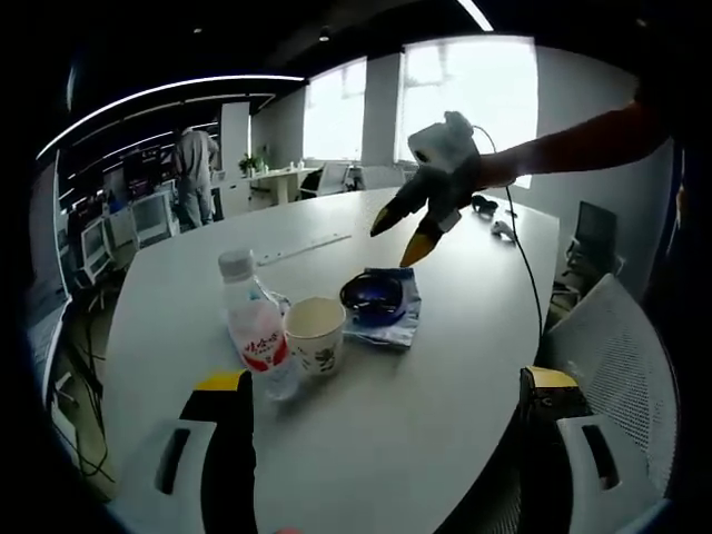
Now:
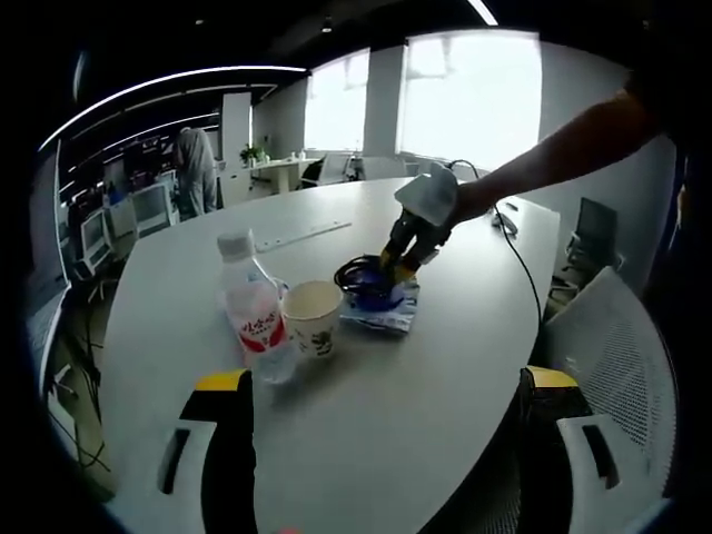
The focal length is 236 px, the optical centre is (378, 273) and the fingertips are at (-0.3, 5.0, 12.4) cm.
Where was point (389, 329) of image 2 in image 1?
[392, 344]
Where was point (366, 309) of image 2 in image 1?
[369, 324]
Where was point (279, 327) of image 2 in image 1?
[282, 345]
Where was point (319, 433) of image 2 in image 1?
[324, 447]
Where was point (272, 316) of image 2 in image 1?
[274, 336]
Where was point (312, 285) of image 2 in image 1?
[314, 302]
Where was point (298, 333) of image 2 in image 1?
[301, 350]
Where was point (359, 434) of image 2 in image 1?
[364, 448]
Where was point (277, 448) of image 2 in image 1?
[282, 462]
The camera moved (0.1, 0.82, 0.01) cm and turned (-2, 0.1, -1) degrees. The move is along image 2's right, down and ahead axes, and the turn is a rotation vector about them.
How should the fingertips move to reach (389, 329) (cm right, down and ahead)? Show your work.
Same point in image 1: (392, 344)
Lens distortion: small
Without the rotation = (392, 344) rotated by (2, -0.1, 1) degrees = (390, 335)
Shift in y = 335 - 329 = 6 px, too small to triangulate
Depth by eye ≈ 32.2 cm
Right of the camera ≈ 1.5 cm
Down from the camera ≈ 7.8 cm
Offset = (right, down, depth) - fingertips = (1.5, 7.8, 32.2) - (-0.3, 5.0, 12.4) = (1.8, 2.8, 19.8) cm
Would closing now pinch that exact spot? no
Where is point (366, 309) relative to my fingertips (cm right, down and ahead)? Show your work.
Same point in image 1: (369, 324)
Lens distortion: small
Without the rotation = (369, 324) rotated by (2, -0.1, 1) degrees = (368, 315)
Shift in y = 315 - 309 = 6 px, too small to triangulate
Depth by eye ≈ 35.5 cm
Right of the camera = (x - centre x) * depth / focal length = (366 - 378) * 35.5 / 236 = -1.8 cm
Down from the camera = (y - centre y) * depth / focal length = (309 - 273) * 35.5 / 236 = 5.4 cm
Offset = (right, down, depth) - fingertips = (-1.8, 5.4, 35.5) - (-0.3, 5.0, 12.4) = (-1.5, 0.4, 23.1) cm
Would closing now pinch that exact spot? no
